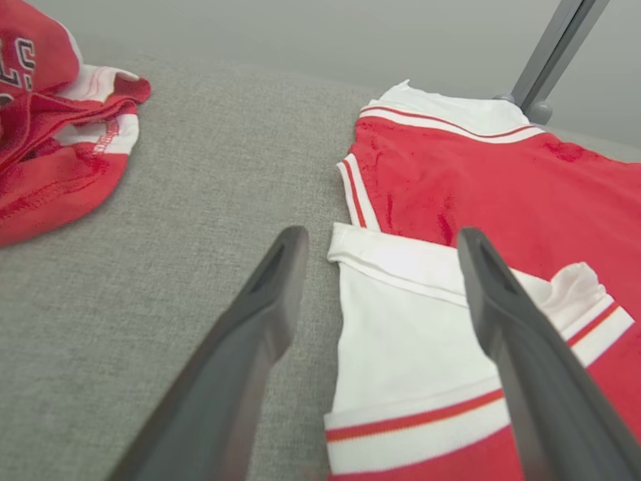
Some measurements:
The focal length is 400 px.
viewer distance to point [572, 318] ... 17.8 cm.
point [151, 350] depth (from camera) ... 17.3 cm.
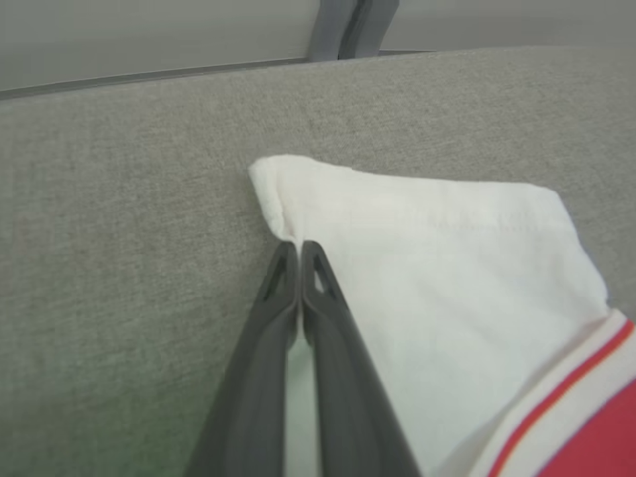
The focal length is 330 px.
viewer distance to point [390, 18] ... 41.8 cm.
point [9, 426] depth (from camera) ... 8.9 cm.
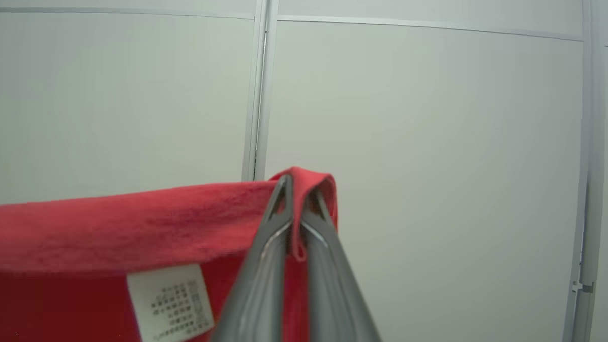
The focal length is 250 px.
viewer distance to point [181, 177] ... 77.2 cm.
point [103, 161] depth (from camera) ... 77.4 cm.
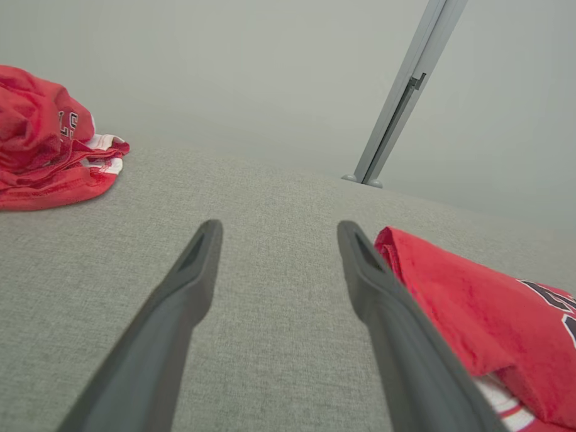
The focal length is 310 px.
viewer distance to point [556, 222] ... 82.0 cm.
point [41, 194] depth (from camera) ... 24.3 cm.
